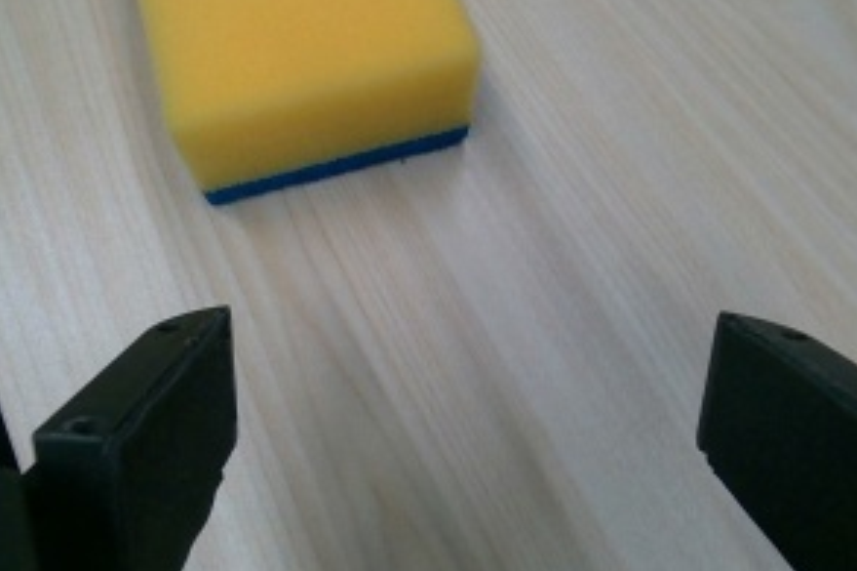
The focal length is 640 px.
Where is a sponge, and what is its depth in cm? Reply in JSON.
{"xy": [299, 45], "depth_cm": 13.7}
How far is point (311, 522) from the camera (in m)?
0.139
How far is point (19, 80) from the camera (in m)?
0.172
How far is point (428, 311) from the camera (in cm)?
15.5
